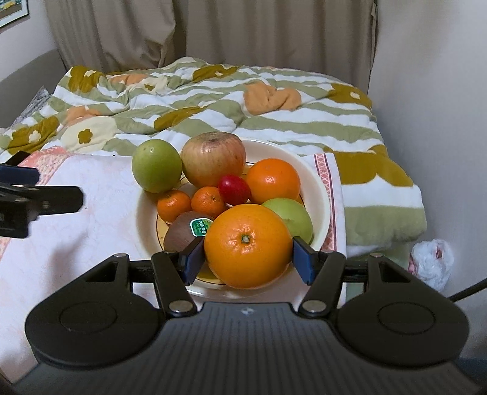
<question>If the robot must leave behind whichever item appears nearer the bottom of the photo, which of the large pale apple seen at (212, 155) or the large orange seen at (247, 243) does it take?</question>
<answer>The large pale apple.</answer>
<question>Is the claim 'the large orange seen at (247, 243) is nearer the camera than the large pale apple seen at (212, 155)' false?</question>
<answer>No.</answer>
<question>Would pulling the kiwi seen at (180, 235) toward the small green apple seen at (291, 211) mean dragging it to the right in the image?</question>
<answer>Yes.</answer>
